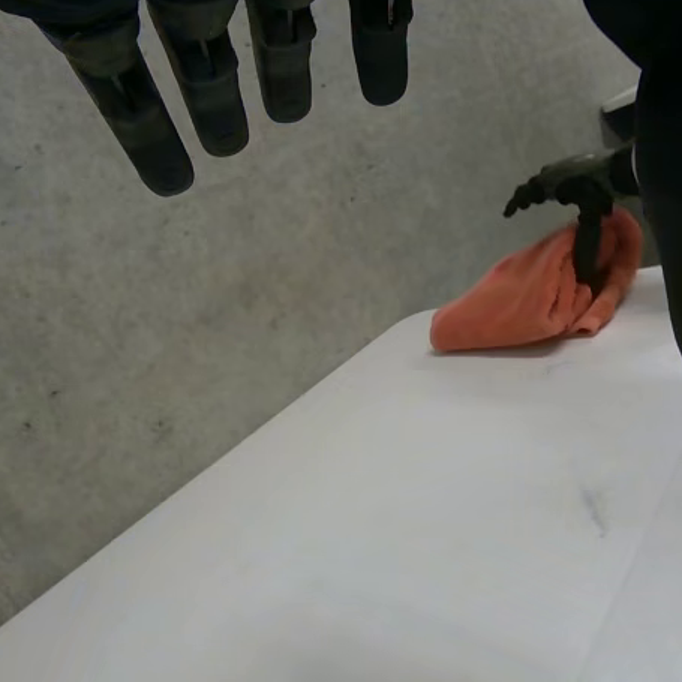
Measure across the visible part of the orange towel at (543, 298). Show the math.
Physical span ~ 24.7 cm
Edge pixels: (440, 350), (640, 250)
Span in pixels = sqrt((640 - 440)**2 + (350 - 250)**2) = 224 px
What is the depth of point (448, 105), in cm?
113.4
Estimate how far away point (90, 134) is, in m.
0.66
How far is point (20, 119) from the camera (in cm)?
61.4
